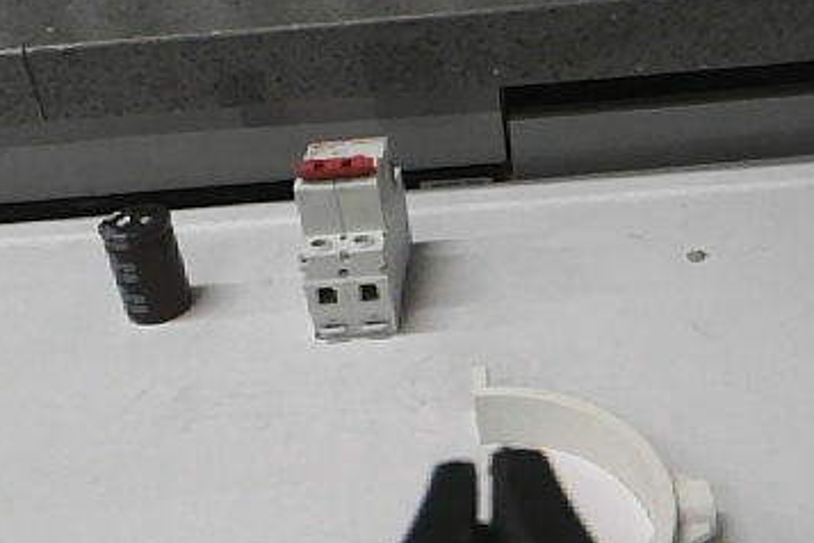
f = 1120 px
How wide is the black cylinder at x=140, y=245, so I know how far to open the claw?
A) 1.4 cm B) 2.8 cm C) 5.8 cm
B
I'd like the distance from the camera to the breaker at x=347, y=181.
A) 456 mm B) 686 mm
A
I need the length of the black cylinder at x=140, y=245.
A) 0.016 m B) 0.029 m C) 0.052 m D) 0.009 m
C
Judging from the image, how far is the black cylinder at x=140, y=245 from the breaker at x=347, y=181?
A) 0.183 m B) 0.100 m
B
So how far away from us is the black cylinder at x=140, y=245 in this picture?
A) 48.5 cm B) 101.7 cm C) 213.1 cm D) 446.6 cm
A
